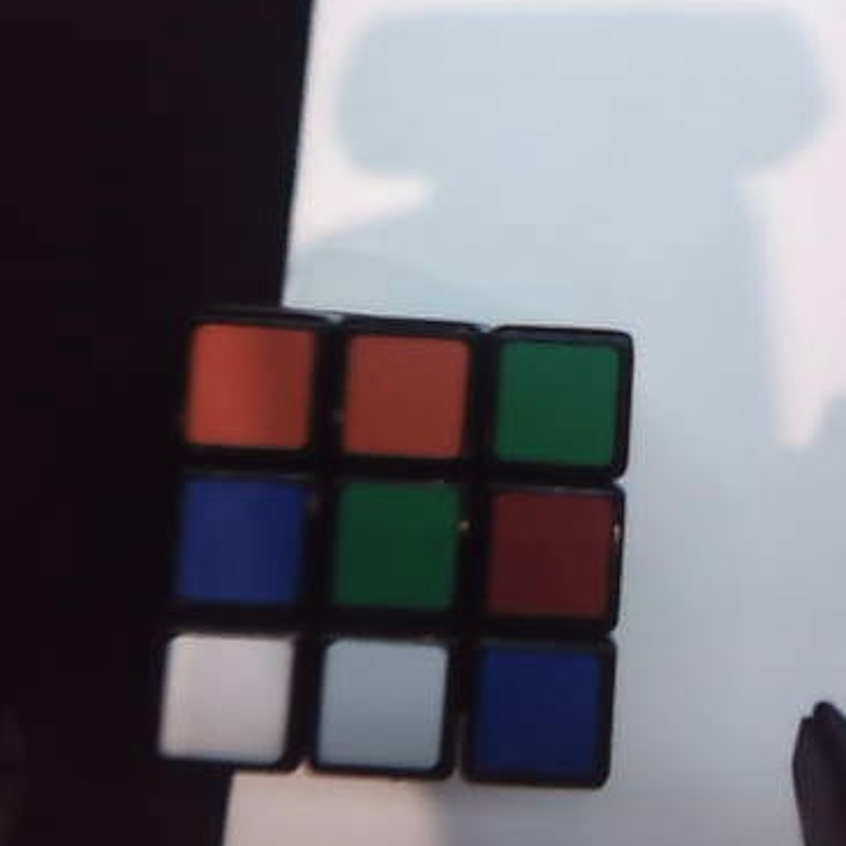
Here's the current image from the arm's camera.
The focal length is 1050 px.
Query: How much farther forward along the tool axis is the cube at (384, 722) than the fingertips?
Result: Approximately 0.9 inches.
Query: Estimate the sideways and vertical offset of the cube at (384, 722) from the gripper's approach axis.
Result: Left: 0.3 inches / down: 1.0 inches.
